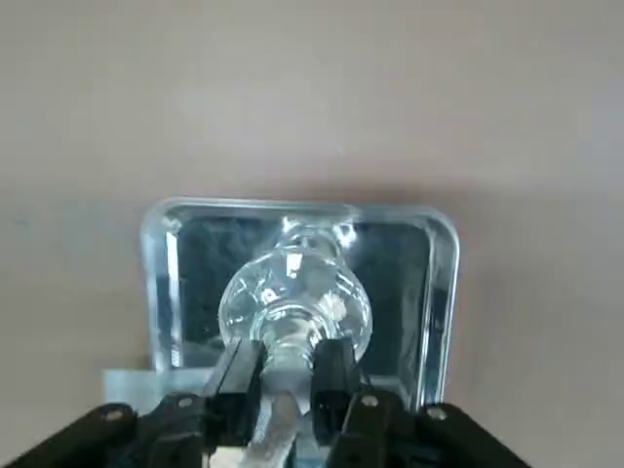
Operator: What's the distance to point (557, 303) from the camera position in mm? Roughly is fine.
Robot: 260
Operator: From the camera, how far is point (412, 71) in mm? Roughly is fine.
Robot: 237
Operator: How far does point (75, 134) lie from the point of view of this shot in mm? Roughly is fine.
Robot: 258
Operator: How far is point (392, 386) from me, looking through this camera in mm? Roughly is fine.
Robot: 279
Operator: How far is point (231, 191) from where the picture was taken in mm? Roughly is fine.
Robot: 259
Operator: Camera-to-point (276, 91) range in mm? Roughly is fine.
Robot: 244
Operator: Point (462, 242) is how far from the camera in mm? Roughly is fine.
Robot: 256
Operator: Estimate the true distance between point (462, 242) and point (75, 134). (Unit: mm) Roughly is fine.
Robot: 276
